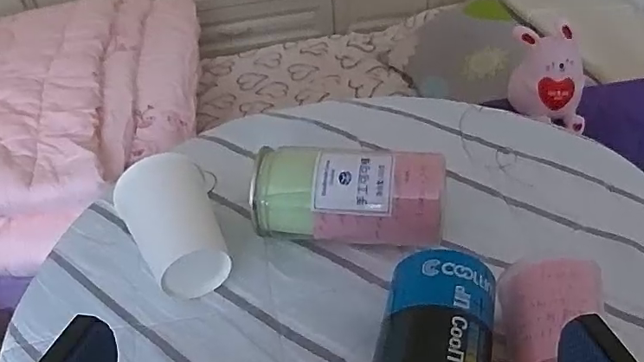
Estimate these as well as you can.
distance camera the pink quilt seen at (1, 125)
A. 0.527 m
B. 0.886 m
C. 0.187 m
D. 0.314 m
B. 0.886 m
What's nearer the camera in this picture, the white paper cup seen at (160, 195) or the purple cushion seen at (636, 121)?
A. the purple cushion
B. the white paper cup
B. the white paper cup
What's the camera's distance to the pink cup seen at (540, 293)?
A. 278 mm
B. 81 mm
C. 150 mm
A. 278 mm
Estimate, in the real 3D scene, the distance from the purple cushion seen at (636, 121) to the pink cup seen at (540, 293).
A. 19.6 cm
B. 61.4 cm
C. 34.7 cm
B. 61.4 cm
